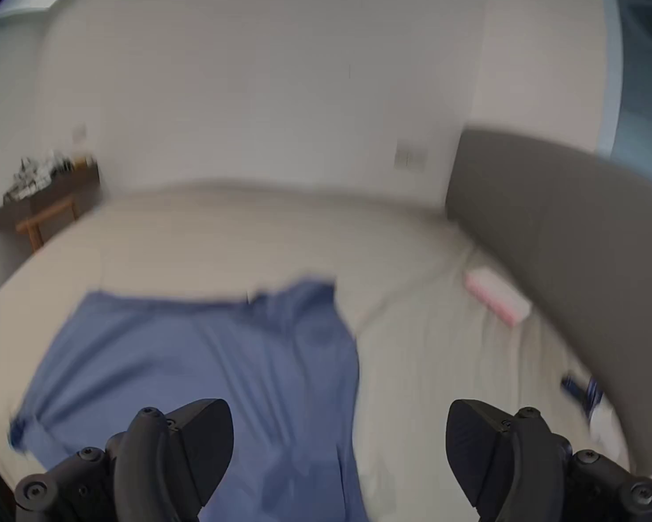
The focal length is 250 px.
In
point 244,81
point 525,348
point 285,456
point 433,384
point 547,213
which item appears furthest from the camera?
point 244,81

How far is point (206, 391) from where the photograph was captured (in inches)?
13.06

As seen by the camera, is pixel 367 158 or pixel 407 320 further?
pixel 367 158

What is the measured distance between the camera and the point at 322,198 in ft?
4.032

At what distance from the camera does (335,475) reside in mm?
240

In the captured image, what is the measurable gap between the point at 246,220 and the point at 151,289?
0.470 m

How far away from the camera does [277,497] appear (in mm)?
209

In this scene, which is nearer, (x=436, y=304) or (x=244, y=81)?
(x=436, y=304)

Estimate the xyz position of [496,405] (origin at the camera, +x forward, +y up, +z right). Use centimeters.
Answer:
(32.4, -25.0, 30.3)

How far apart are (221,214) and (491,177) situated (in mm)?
1135

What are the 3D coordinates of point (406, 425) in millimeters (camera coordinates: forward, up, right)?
(307, -246, 120)

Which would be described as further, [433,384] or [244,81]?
[244,81]

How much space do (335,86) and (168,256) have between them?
1074 millimetres

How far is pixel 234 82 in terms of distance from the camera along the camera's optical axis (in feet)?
3.450

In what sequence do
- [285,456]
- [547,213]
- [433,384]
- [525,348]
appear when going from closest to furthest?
[285,456] → [433,384] → [525,348] → [547,213]

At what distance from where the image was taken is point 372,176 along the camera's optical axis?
1.309 metres

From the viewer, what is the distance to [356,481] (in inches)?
9.18

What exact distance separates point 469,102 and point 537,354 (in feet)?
4.246

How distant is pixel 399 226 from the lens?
3.330 ft

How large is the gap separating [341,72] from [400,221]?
81.4cm

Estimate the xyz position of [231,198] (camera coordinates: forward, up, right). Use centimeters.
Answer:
(114.8, 30.8, -45.6)

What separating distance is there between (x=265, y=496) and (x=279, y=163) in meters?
1.355

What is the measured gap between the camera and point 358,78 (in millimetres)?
1051
